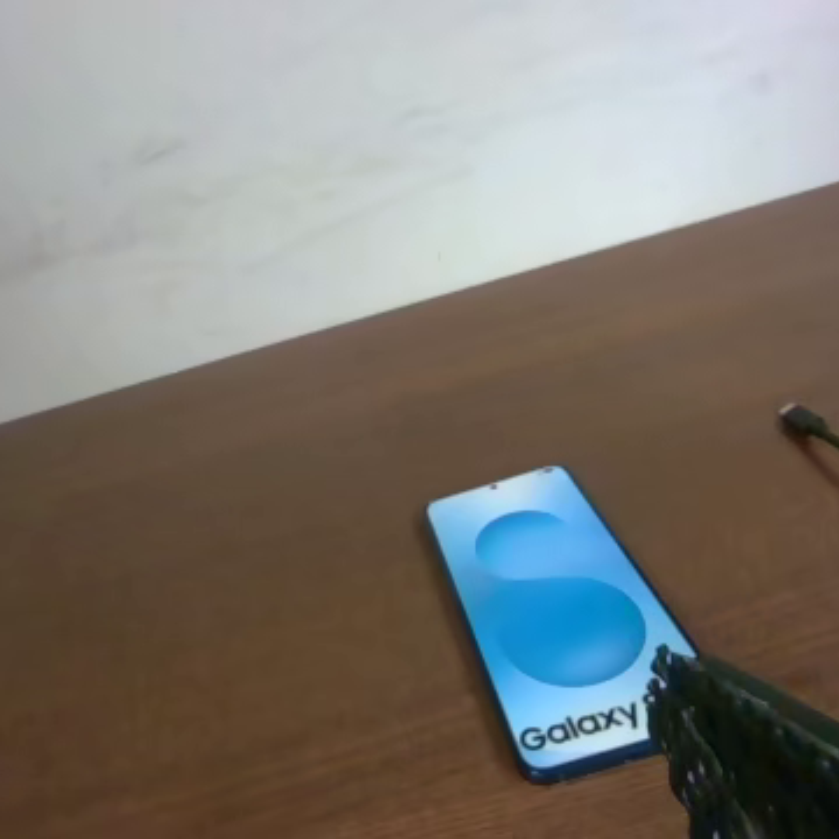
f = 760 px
the phone left/right of gripper - right
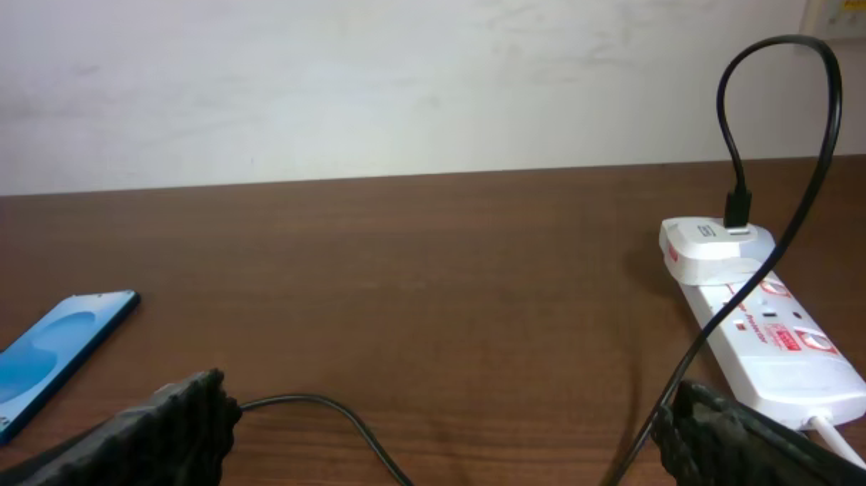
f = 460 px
the phone left/right of gripper - left
